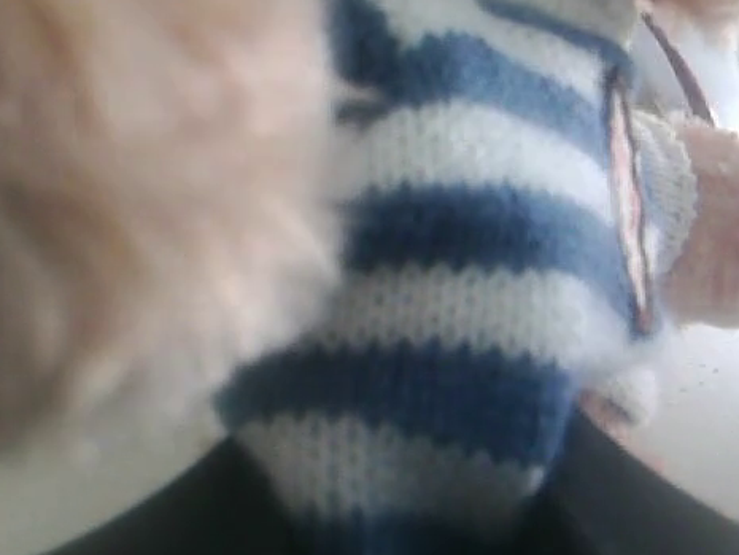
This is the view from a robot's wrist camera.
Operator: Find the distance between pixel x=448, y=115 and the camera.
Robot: Approx. 3.3 in.
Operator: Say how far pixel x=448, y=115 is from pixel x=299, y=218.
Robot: Approx. 0.8 in.
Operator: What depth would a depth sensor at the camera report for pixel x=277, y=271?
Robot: Approx. 3.4 in.
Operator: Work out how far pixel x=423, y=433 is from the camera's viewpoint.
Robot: Approx. 3.3 in.
